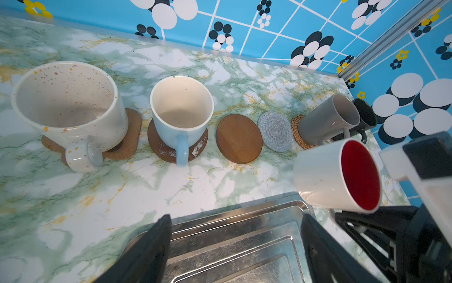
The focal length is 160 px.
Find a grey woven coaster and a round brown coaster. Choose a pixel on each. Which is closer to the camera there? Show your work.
Grey woven coaster: at (275, 131), depth: about 40.2 cm
Round brown coaster: at (159, 147), depth: about 28.0 cm
Compare the depths: 28.0 < 40.2
Closer to the camera: round brown coaster
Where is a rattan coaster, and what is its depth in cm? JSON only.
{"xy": [295, 132], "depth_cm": 42.6}
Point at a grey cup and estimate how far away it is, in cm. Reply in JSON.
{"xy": [325, 119], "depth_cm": 35.9}
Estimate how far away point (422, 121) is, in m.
0.51
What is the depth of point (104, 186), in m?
0.24
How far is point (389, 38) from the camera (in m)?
0.56
